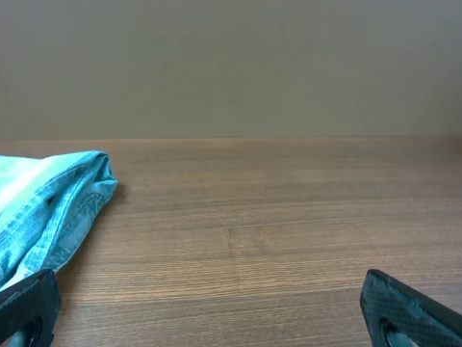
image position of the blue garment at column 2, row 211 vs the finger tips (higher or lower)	higher
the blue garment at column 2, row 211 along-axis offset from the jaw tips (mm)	201
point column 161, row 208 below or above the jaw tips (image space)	above
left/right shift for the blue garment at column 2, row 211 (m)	left: 0.219
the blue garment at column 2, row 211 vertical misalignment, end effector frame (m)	down: 0.104
